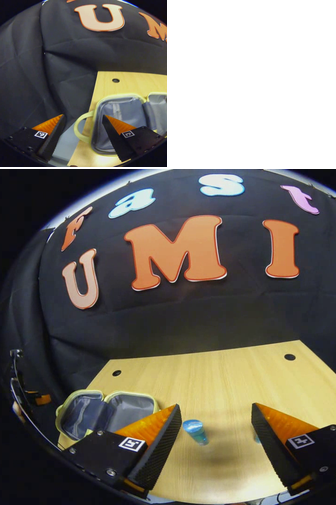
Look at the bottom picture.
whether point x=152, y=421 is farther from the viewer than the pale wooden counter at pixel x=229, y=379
No
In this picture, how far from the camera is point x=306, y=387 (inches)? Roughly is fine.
12 inches
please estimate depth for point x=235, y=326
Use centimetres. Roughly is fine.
60 centimetres
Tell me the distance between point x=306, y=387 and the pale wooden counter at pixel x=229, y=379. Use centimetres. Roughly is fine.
29 centimetres
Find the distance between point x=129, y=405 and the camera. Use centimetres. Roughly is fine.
47 centimetres
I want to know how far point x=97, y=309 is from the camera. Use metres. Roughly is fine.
0.71 metres
